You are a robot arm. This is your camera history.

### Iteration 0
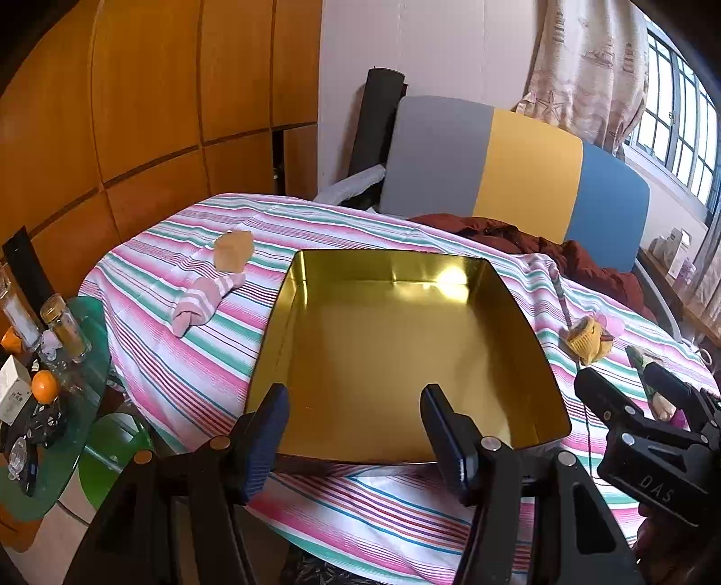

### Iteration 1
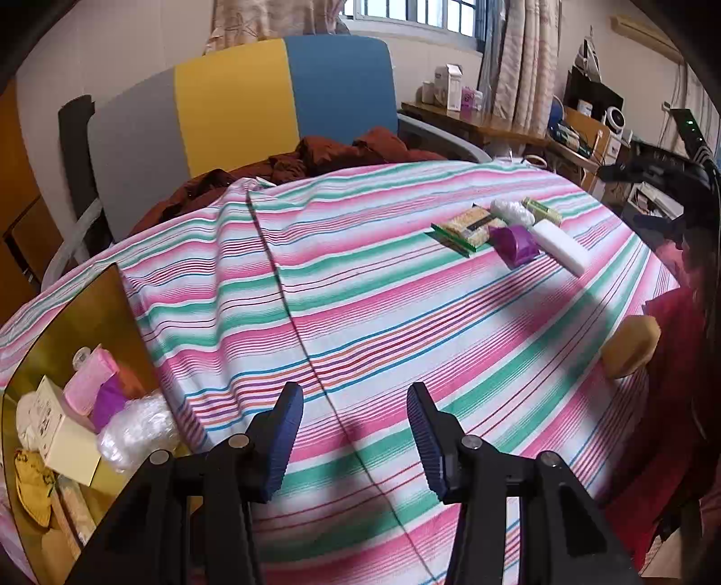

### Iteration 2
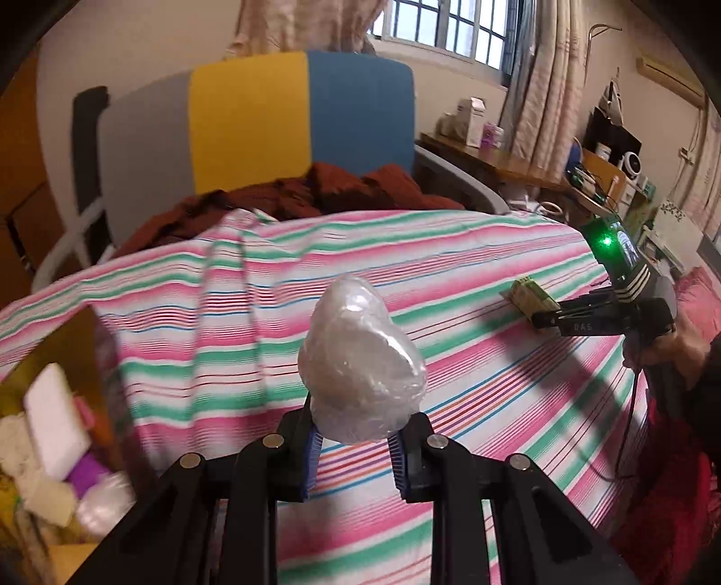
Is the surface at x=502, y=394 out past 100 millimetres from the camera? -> yes
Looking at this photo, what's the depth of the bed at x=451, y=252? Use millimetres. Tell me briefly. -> About 372 millimetres from the camera.
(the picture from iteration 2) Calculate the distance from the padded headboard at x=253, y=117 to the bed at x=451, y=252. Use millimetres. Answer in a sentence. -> I get 718 millimetres.
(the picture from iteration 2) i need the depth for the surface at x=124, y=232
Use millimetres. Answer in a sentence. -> That's 691 millimetres.
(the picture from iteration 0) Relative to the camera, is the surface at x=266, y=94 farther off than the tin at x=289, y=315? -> yes
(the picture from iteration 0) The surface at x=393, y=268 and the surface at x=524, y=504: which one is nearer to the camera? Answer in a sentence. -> That's the surface at x=524, y=504.
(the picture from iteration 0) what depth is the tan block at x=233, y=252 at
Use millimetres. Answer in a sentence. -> That's 407 millimetres.
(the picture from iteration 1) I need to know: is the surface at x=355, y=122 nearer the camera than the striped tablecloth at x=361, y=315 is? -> no
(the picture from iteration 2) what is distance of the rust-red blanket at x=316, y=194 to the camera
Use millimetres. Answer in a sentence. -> It's about 627 millimetres away.
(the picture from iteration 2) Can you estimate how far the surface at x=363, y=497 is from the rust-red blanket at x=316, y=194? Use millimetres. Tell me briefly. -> approx 636 millimetres
